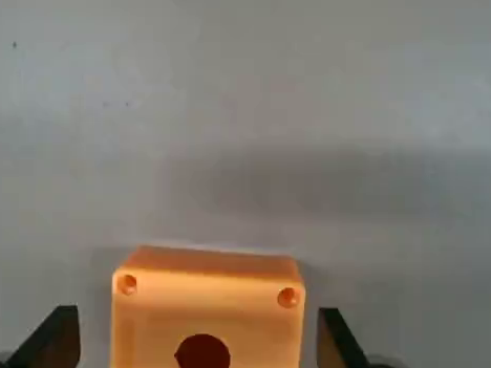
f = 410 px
Q1. Tell me how far into the scene the small orange plastic button box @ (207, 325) sits, measured from the camera.
A1. 160 mm

Q2. You're looking through the wrist camera. How would you move to aim straight at the small orange plastic button box?
A2. Right 2 mm / down 7 mm

